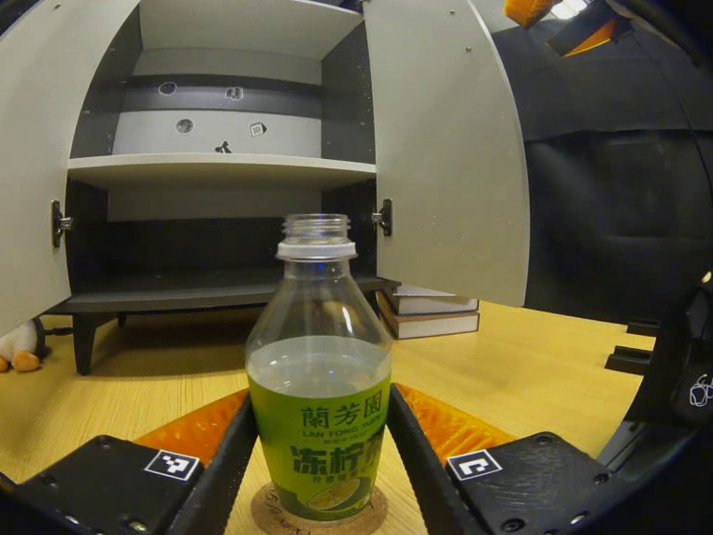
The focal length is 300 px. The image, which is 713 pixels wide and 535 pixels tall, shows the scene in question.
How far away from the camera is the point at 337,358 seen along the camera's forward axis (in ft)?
0.326

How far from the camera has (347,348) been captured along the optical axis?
10.2cm

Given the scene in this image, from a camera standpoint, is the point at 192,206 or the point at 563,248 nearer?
the point at 192,206

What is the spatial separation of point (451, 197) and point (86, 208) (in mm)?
500

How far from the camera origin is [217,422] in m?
0.096

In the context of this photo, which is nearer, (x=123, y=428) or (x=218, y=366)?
(x=123, y=428)

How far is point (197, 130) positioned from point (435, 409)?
67.2cm

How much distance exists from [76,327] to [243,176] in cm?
34.6

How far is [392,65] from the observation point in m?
0.362

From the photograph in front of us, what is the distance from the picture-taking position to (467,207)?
0.303 meters

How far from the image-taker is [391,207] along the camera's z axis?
41.4 cm

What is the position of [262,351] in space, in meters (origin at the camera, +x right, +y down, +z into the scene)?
(-0.034, 0.036, 0.103)

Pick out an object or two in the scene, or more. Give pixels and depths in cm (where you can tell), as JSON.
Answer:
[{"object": "cork coaster", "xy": [320, 530]}, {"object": "tea bottle", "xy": [320, 384], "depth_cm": 9.4}]

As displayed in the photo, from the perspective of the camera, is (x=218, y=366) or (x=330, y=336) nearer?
(x=330, y=336)

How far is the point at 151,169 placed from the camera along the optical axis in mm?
290

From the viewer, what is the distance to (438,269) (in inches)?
13.71

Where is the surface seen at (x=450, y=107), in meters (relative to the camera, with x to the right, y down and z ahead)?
(0.117, -0.212, 0.294)

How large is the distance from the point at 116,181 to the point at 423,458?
497 mm
